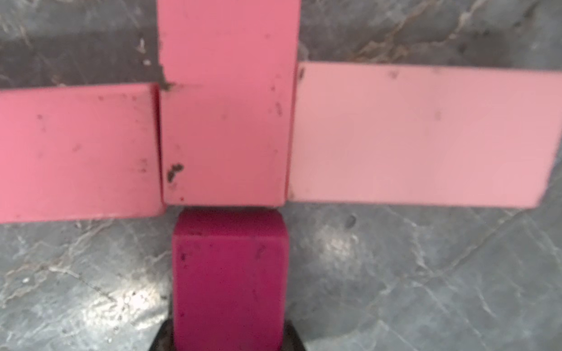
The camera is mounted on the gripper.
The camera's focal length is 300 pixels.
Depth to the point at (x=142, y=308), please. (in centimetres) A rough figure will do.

Estimated at 9 cm.

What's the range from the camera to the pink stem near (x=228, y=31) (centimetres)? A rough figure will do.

6 cm from the camera.

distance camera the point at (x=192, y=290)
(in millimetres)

Close to 75 mm.

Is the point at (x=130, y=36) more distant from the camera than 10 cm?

No.

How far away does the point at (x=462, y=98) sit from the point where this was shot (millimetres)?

Close to 73 mm.

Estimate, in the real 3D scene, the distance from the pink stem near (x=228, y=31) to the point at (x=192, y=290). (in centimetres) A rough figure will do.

The distance is about 6 cm.

